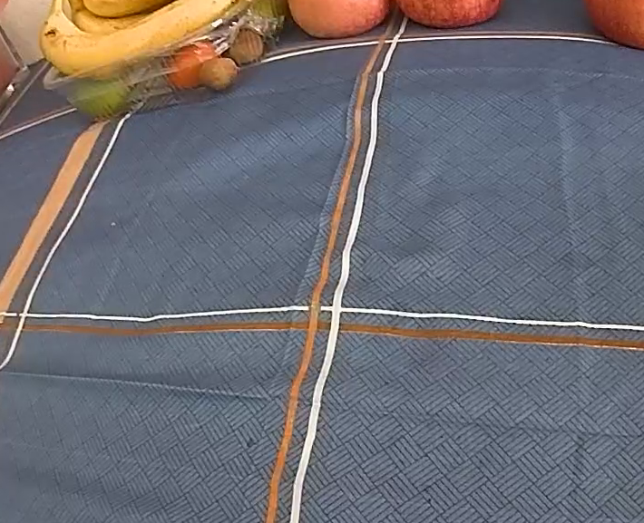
Prompt: How far does the camera sit from the surface at x=536, y=414?
[1] 18.4cm
[2] 9.4cm
[3] 36.2cm
[4] 71.0cm
Response: 1

Prompt: Compare the surface at x=105, y=394 with the surface at x=445, y=492: which one is closer to the camera?
[1] the surface at x=445, y=492
[2] the surface at x=105, y=394
Response: 1

Prompt: Need to know the nearer one: the surface at x=594, y=421 or the surface at x=141, y=36.
[1] the surface at x=594, y=421
[2] the surface at x=141, y=36
Response: 1

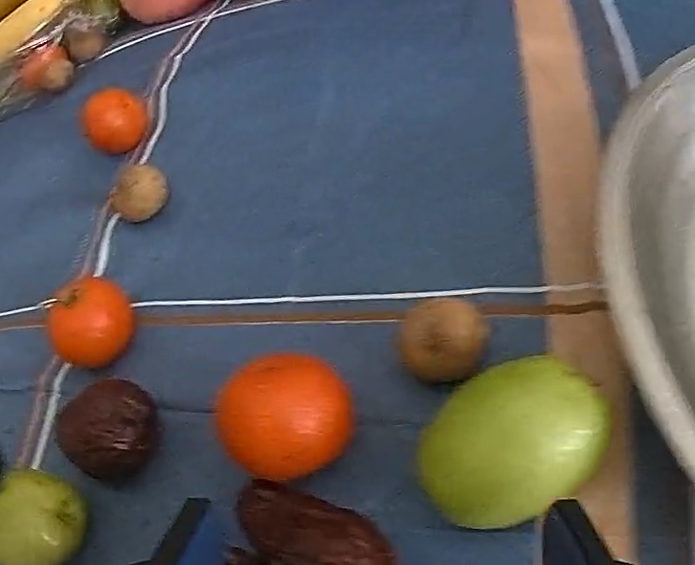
Prompt: How far does the camera sit from the surface at x=651, y=446?
[1] 7.7cm
[2] 14.3cm
[3] 4.1cm
Response: 2

Prompt: Compare the surface at x=377, y=117 with the surface at x=331, y=398: which one is closer to the camera?
[1] the surface at x=377, y=117
[2] the surface at x=331, y=398
Response: 2

Prompt: Need to know the nearer one: the surface at x=325, y=25 or the surface at x=67, y=505.
[1] the surface at x=67, y=505
[2] the surface at x=325, y=25
Response: 1

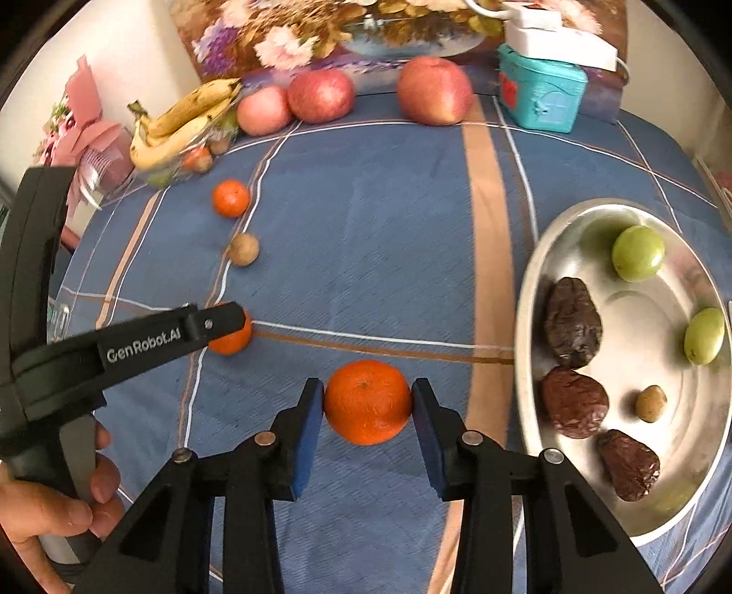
Prompt: How far does the camera sit from the surface at x=208, y=431?
[1] 29.5cm
[2] 16.9cm
Response: 2

Prompt: Compare the surface at x=520, y=147 with the surface at x=384, y=377: which one is closer to the camera?
[1] the surface at x=384, y=377
[2] the surface at x=520, y=147
Response: 1

Prompt: Need to know the nearer one: the surface at x=249, y=221 or the surface at x=148, y=211.
[1] the surface at x=249, y=221
[2] the surface at x=148, y=211
Response: 1

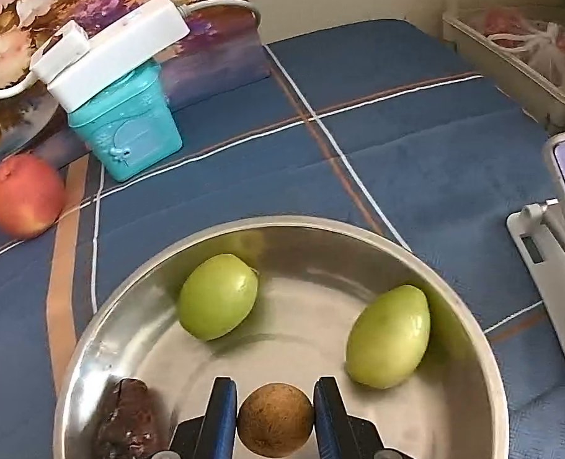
Prompt: How far does the camera sit from the surface at x=155, y=349?
[1] 33.7cm
[2] 13.5cm
[3] 8.5cm
[4] 21.3cm
Response: 4

Prompt: Compare the surface at x=65, y=424 with the surface at x=19, y=164: which one is closer to the camera?
[1] the surface at x=65, y=424
[2] the surface at x=19, y=164
Response: 1

Prompt: Need to know the nearer one: the surface at x=374, y=398 or the surface at x=25, y=46.
[1] the surface at x=25, y=46
[2] the surface at x=374, y=398
Response: 2

